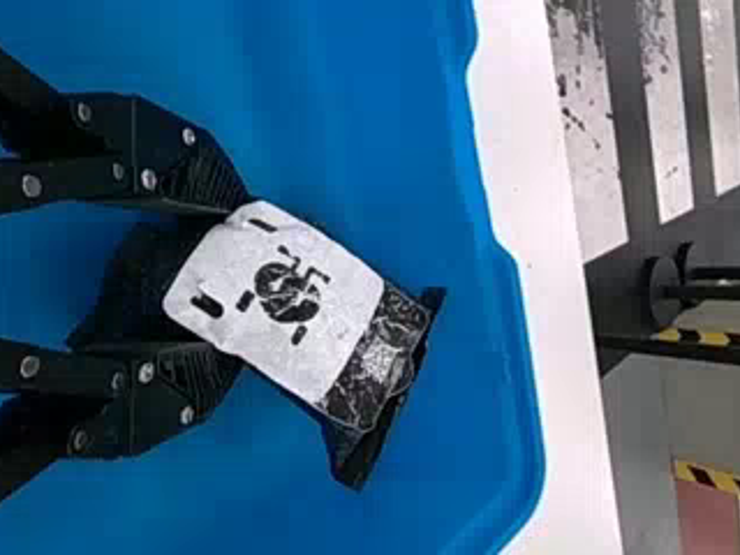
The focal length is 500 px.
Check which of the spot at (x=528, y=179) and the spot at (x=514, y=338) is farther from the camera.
That's the spot at (x=528, y=179).
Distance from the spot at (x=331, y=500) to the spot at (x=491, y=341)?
I'd say 10.7 cm.
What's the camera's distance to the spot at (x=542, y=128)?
About 34.7 cm.
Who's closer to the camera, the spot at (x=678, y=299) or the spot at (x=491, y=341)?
The spot at (x=491, y=341) is closer to the camera.
